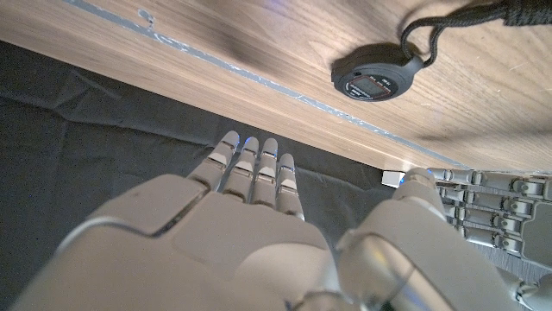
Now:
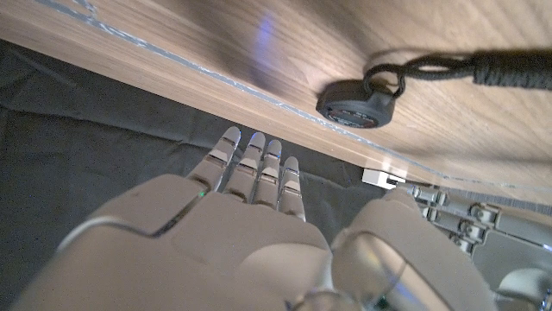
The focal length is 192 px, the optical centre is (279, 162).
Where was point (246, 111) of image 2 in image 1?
[267, 110]
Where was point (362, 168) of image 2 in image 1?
[382, 170]
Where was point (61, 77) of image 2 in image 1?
[110, 92]
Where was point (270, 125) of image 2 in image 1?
[288, 125]
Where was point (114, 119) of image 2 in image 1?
[150, 127]
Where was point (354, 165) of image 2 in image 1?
[373, 167]
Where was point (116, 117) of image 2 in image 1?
[152, 124]
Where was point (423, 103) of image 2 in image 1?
[433, 73]
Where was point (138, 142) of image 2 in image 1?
[170, 147]
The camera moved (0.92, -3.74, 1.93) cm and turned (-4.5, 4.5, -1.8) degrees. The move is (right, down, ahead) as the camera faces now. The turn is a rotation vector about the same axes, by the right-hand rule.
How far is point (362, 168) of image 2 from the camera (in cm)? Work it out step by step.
Match in image 1: (382, 170)
Lens distortion: small
Without the rotation = (382, 170) rotated by (4.5, -4.5, 1.8) degrees = (363, 158)
Disparity in y = 158 − 168 = -10 px
Pixels from centre = 158 − 162 = -4 px
Depth = (focal length × move down − pixels from centre × move ahead) / disparity = (192 × (-3.74) − (-4) × 1.93) / (-10) = (-718.08 − (-7.72)) / (-10) = -710.36 / (-10) = 71.0 cm
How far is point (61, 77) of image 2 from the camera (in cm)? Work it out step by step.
Match in image 1: (110, 92)
Lens distortion: small, but non-square pixels can throw off triangulation
Depth by eye ≈ 35.3 cm
